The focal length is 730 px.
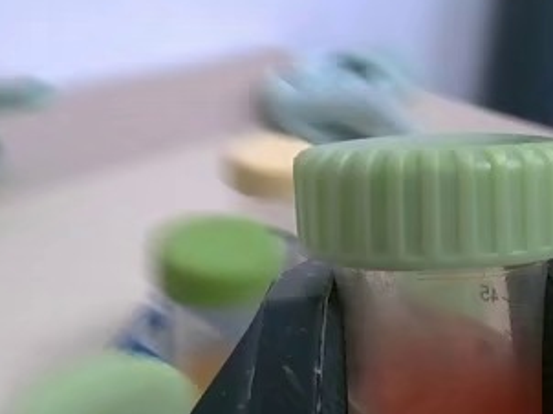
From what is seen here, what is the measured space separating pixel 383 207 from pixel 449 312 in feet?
0.047

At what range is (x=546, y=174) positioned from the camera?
7.4 cm

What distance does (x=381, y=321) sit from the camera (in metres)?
0.081

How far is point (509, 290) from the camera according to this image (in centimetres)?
7.8

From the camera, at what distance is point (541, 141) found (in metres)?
0.077

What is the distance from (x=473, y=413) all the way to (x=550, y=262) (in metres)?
0.020

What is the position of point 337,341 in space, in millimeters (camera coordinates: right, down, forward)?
(7, 15, 83)

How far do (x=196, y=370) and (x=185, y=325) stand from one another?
0.018 meters

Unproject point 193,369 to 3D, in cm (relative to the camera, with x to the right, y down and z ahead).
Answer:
(-2.3, 4.7, 21.2)

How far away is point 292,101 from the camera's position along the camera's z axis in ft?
2.088

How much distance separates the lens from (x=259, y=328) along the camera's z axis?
0.078 metres

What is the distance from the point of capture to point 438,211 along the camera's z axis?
0.073 meters

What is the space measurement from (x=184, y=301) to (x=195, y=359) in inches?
0.91

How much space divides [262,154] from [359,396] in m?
0.182

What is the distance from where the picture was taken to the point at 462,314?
0.255ft

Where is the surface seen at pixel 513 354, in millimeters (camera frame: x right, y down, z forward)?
(27, 17, 79)

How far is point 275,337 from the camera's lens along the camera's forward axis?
0.076 m
